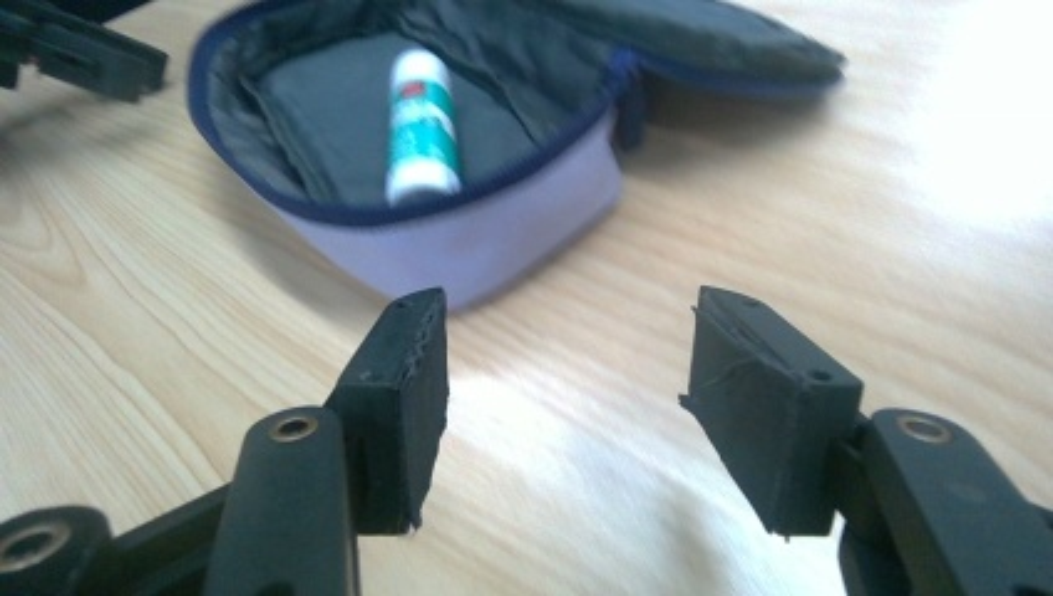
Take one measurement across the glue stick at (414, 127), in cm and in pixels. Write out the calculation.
True size ≈ 2.3 cm
Opposite edges: (391, 127), (453, 127)
Size in pixels = 453 − 391 = 62 px
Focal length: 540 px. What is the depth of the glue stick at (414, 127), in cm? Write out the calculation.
Depth = focal length × true size ÷ size in pixels = 540 × 2.3 ÷ 62 = 20.0 cm
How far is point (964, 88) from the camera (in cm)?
21.1
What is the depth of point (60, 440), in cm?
17.0
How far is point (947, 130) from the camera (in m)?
0.198
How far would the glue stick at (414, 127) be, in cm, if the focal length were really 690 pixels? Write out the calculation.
Depth = focal length × true size ÷ size in pixels = 690 × 2.3 ÷ 62 = 25.6 cm
